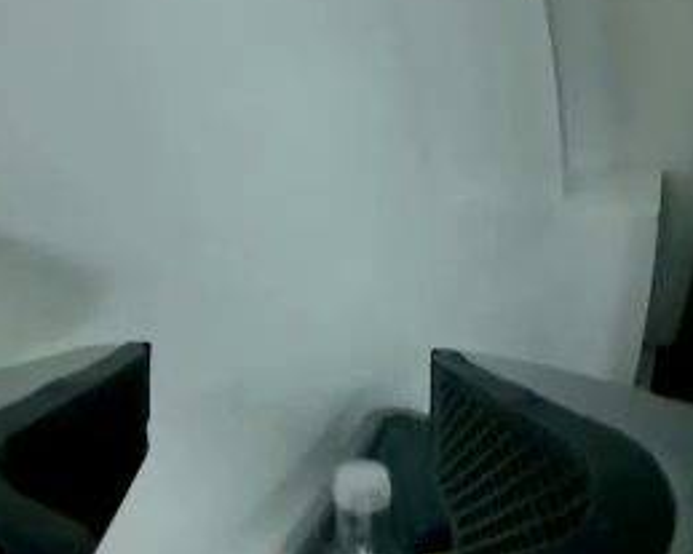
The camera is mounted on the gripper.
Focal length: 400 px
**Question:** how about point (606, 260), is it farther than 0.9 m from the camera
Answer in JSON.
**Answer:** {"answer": false}

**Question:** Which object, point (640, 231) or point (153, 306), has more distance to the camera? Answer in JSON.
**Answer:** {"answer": "point (640, 231)"}

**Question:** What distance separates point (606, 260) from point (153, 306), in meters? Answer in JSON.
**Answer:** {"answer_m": 0.458}

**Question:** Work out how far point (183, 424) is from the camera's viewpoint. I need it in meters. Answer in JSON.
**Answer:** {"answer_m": 0.319}

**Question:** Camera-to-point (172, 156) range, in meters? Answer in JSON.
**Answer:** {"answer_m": 0.255}

